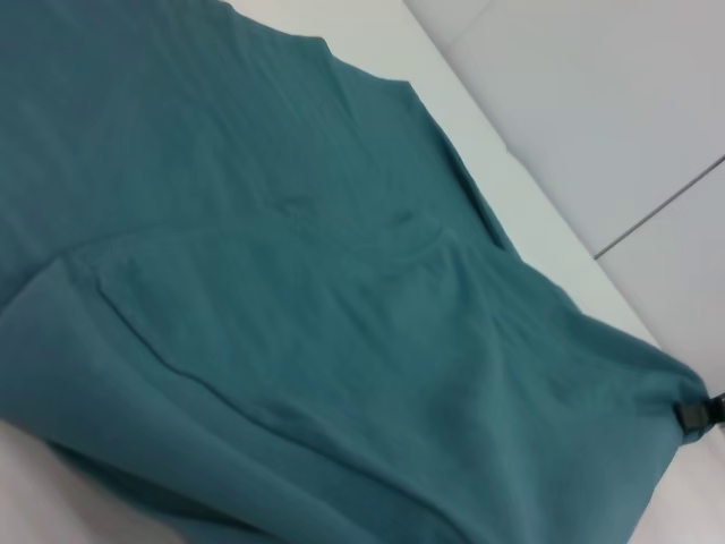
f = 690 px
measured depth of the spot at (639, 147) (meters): 0.87
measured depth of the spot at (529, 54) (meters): 0.96
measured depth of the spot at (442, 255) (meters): 0.52
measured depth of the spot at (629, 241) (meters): 0.88
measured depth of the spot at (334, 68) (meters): 0.62
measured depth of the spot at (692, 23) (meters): 0.84
